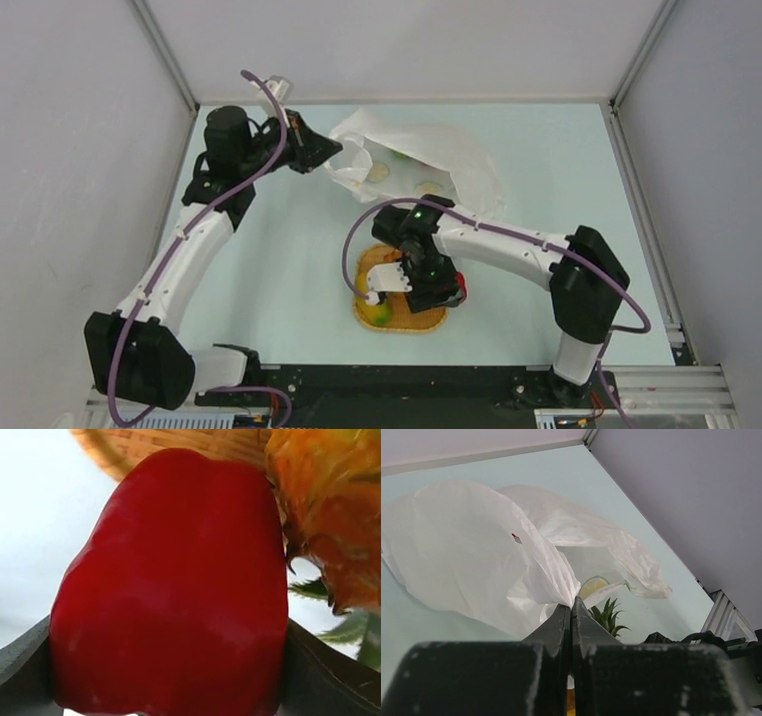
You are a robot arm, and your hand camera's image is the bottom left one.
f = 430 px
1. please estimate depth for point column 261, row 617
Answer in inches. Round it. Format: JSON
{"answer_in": 4}
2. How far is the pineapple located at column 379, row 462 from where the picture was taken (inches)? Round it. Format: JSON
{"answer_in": 3}
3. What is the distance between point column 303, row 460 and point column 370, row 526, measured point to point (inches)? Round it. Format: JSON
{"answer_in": 1}
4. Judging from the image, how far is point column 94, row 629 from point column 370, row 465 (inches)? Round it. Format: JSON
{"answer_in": 3}
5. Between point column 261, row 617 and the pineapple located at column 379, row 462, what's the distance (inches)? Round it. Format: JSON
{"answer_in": 2}
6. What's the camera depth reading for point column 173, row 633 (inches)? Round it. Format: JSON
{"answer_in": 4}
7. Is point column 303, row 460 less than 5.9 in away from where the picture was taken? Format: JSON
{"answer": true}
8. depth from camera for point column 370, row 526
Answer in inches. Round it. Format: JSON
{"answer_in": 4}
